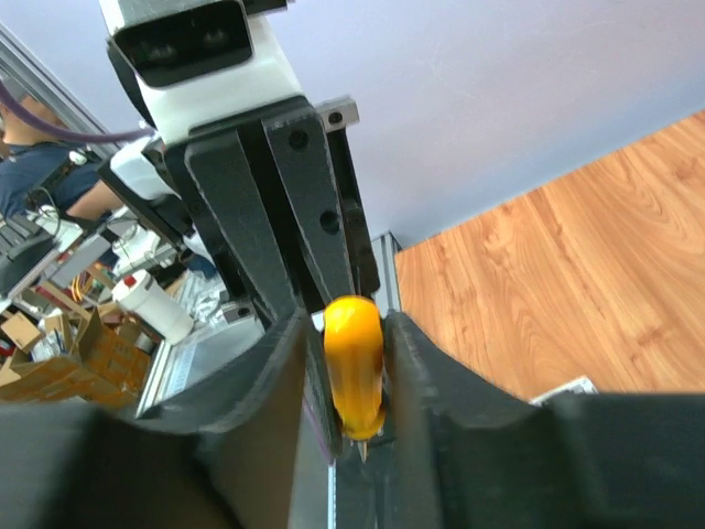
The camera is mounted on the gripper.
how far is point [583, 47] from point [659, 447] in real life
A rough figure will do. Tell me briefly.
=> About 0.78 m, straight-line.
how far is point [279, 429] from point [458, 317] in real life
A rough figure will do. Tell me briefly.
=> About 0.61 m, straight-line.
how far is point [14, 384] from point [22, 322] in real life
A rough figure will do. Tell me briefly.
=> About 0.33 m, straight-line.
